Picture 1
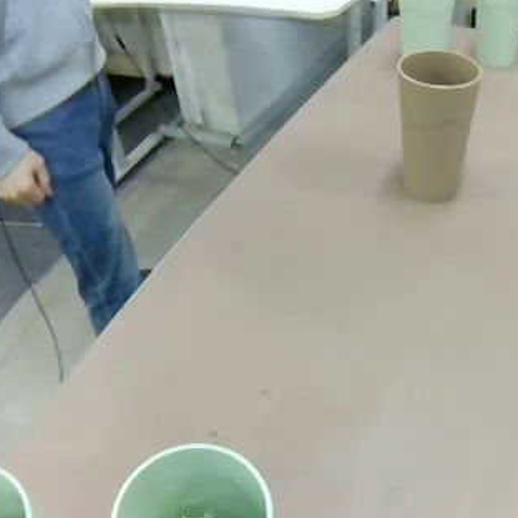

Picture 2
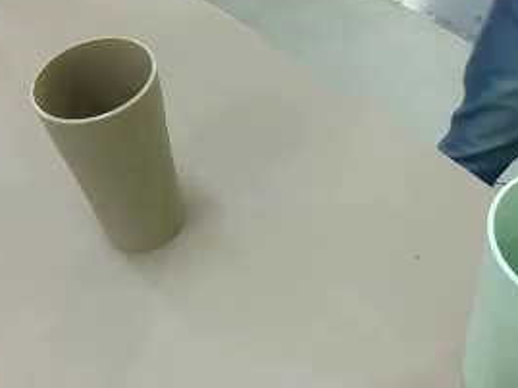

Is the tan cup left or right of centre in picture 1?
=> Right.
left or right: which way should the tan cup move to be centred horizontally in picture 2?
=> Right.
